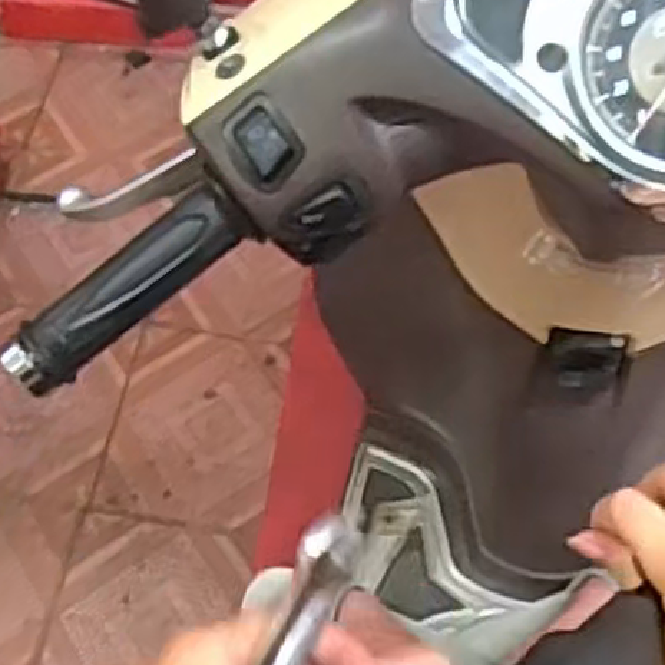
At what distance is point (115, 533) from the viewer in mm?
1599

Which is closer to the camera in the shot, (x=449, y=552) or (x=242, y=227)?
(x=242, y=227)

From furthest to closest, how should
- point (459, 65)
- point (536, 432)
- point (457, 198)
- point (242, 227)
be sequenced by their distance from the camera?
point (536, 432), point (457, 198), point (242, 227), point (459, 65)

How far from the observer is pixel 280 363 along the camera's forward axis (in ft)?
5.53

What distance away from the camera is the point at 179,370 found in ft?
5.53

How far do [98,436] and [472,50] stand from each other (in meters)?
1.28

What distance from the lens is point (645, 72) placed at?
0.47 metres

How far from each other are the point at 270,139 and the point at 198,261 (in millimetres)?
73

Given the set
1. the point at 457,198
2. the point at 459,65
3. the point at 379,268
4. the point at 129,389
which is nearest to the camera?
the point at 459,65

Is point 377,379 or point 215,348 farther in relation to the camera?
point 215,348

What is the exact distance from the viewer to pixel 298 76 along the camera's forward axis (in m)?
0.47

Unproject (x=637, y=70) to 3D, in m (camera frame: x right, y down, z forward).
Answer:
(0.130, -0.112, 0.467)

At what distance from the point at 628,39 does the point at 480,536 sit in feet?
2.21

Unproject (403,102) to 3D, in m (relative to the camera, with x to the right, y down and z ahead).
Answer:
(0.031, -0.099, 0.473)

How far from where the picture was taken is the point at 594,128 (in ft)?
1.53

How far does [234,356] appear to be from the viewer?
1696 mm

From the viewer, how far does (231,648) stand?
388 millimetres

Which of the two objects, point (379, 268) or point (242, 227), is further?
point (379, 268)

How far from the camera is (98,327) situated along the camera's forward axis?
19.91 inches

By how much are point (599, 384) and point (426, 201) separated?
20.7 cm

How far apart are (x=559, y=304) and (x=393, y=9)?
406mm

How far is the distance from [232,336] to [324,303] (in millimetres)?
694

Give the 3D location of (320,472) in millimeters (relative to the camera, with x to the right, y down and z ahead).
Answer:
(-16, 183, 1460)
